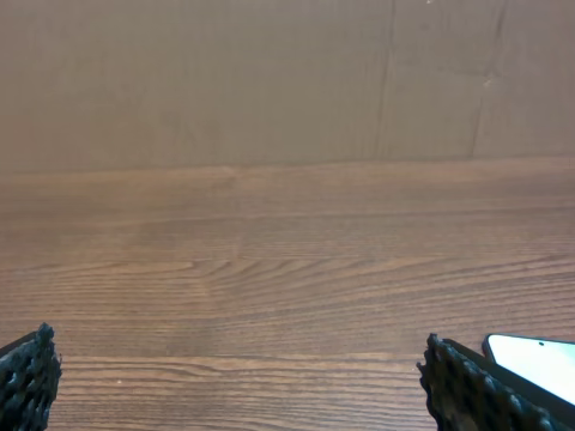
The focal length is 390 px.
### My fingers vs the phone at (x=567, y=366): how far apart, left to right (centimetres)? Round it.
Right: 23 cm

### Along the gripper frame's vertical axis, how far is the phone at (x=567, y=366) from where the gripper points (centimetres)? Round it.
Down: 14 cm

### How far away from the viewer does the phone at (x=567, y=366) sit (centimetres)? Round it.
27 cm

